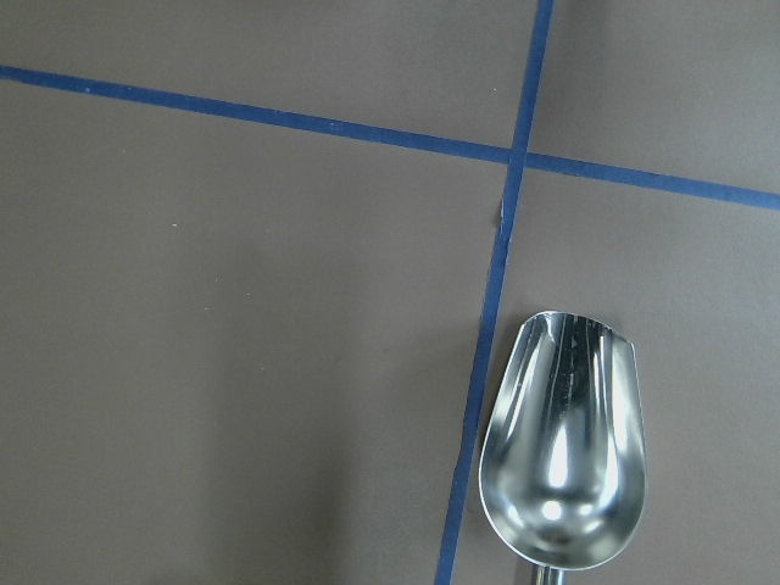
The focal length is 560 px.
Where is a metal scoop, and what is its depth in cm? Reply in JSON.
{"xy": [561, 445], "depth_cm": 34.7}
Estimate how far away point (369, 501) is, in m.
0.368
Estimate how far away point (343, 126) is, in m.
0.369
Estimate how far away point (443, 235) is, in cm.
36.7
